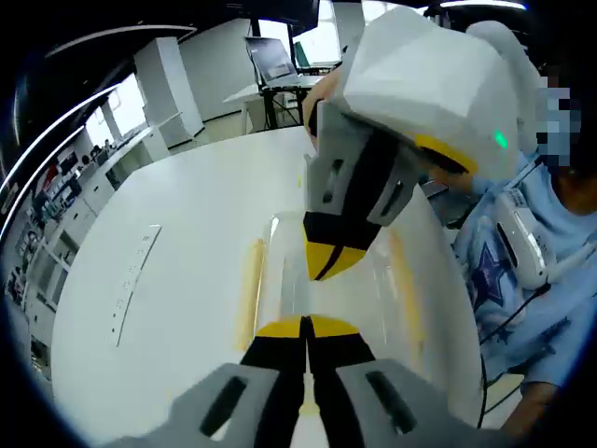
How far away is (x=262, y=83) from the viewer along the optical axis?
621mm

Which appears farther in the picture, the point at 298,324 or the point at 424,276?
the point at 424,276

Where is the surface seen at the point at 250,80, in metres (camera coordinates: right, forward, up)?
(-1.180, 3.461, 3.186)

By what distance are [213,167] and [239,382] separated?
22.91 inches

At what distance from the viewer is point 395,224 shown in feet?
0.95

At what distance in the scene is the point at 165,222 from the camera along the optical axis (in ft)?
1.27

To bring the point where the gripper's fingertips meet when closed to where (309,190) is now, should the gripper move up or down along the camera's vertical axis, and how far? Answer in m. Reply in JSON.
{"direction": "up", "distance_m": 0.068}

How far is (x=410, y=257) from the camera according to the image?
0.25m

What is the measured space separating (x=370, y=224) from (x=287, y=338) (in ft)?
0.29

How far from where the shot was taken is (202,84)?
3.36m

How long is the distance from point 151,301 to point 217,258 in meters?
0.16

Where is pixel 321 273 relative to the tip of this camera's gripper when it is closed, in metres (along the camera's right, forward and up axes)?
(0.017, 0.026, 0.011)

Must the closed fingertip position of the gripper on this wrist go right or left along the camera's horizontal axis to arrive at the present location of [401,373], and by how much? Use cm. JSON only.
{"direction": "right", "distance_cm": 3.4}

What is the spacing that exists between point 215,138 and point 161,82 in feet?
6.46

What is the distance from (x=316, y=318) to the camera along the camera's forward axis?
0.327ft

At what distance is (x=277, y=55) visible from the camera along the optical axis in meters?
0.64

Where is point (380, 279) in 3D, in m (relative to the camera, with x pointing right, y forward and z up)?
(0.100, 0.234, -0.073)

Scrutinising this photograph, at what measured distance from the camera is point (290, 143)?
1.779 feet

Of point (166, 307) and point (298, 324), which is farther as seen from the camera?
point (166, 307)

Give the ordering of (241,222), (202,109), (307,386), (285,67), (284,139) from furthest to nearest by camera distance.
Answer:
1. (202,109)
2. (285,67)
3. (284,139)
4. (241,222)
5. (307,386)

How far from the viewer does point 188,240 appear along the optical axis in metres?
0.33

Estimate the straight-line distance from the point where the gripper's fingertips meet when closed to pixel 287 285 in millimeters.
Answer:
130

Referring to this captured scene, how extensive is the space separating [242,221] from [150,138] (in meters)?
2.94

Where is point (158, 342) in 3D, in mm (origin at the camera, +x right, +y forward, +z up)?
(-221, 196, -182)

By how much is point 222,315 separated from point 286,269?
112mm

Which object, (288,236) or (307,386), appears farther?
(288,236)

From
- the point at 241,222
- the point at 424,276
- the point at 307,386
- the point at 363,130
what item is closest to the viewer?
the point at 363,130
